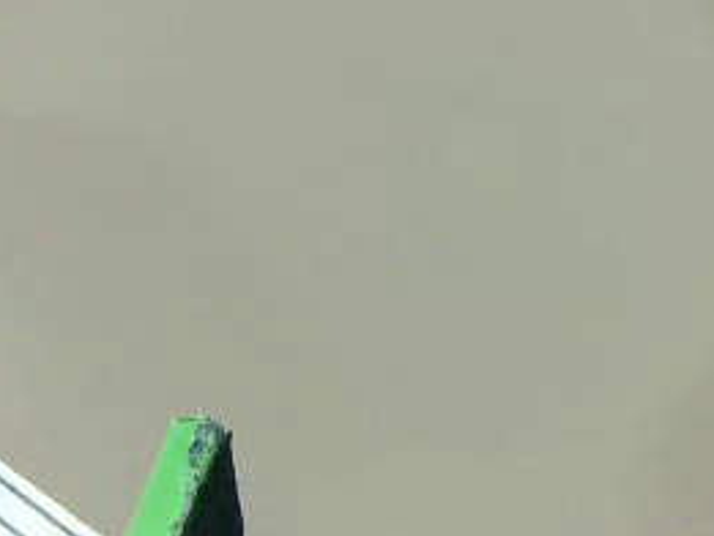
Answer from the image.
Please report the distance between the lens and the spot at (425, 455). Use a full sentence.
The spot at (425, 455) has a depth from the camera of 25.4 inches.
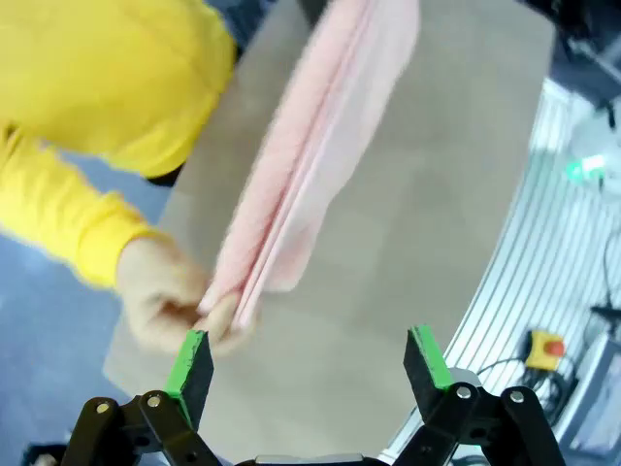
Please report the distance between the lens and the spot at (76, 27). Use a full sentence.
The spot at (76, 27) has a depth from the camera of 12.4 inches.
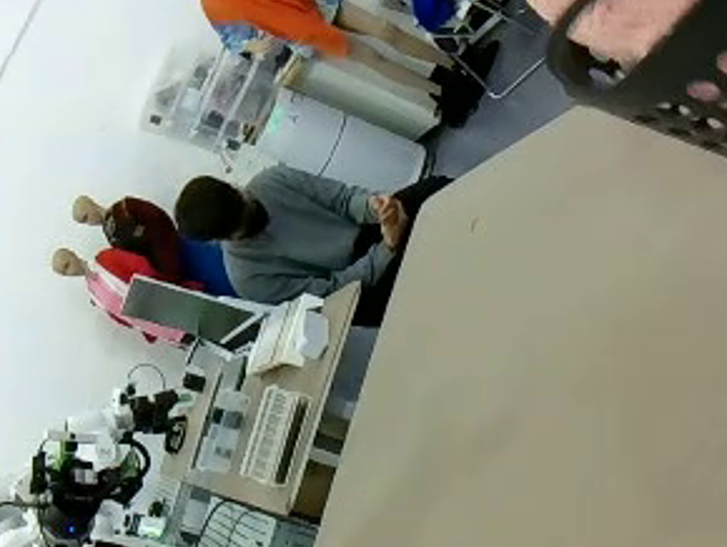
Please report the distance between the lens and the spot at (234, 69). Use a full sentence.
The spot at (234, 69) has a depth from the camera of 200.2 inches.
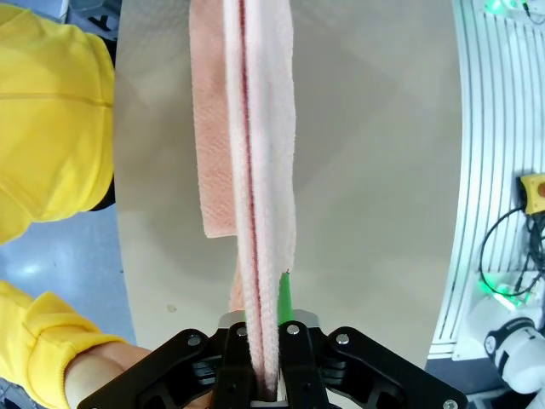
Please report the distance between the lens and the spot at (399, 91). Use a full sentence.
The spot at (399, 91) has a depth from the camera of 16.5 inches.
